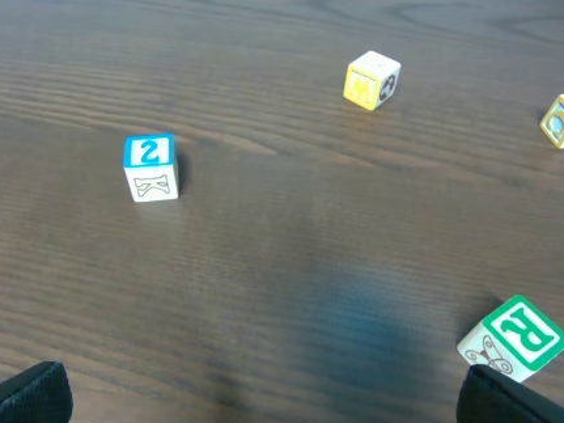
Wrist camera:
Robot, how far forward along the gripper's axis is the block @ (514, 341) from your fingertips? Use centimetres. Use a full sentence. The gripper's remaining advance to be level with the block @ (514, 341) is 8.0cm.
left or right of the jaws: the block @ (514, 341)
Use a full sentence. The side of the gripper that the block @ (514, 341) is on is the right.
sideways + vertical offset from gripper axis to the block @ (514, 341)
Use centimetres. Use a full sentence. The in-plane displacement from the gripper axis to the block @ (514, 341) amounts to 11.5cm to the right and 5.4cm down.
